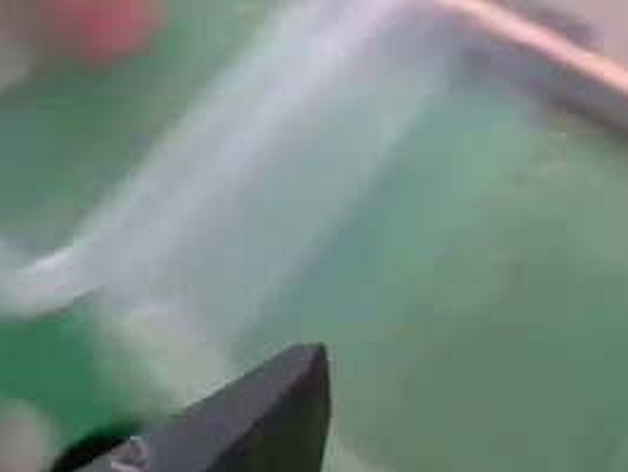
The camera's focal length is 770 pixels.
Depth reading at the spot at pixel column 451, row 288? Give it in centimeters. 37.1 centimetres
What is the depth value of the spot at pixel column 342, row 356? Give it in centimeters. 36.8 centimetres
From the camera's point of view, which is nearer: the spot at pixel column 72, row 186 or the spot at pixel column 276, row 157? the spot at pixel column 276, row 157
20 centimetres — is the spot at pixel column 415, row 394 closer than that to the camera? no
